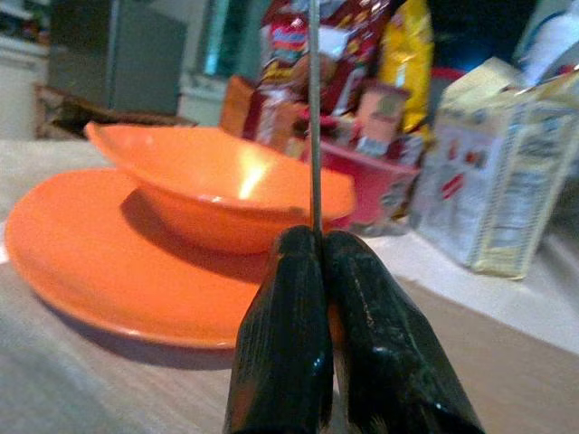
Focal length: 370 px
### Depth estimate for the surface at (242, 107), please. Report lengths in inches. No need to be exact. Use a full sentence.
The camera's distance to the surface at (242, 107) comes out to 24 inches.

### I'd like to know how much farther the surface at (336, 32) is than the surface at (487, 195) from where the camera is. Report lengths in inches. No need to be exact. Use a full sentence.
Compared with the surface at (487, 195), the surface at (336, 32) is farther from the lens by 5 inches.

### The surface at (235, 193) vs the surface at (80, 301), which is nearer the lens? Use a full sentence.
The nearer to the camera, of the surface at (235, 193) and the surface at (80, 301), is the surface at (80, 301).

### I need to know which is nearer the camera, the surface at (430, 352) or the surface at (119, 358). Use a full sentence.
Comparing the surface at (430, 352) with the surface at (119, 358), the nearer to the camera is the surface at (430, 352).

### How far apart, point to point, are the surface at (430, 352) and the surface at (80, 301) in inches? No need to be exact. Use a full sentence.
The straight-line distance between the surface at (430, 352) and the surface at (80, 301) is 6 inches.

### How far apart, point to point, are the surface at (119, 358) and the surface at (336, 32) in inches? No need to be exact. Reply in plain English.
Straight-line distance, the surface at (119, 358) to the surface at (336, 32): 19 inches.

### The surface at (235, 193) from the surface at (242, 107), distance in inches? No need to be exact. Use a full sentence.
The surface at (235, 193) and the surface at (242, 107) sit about 13 inches from each other.

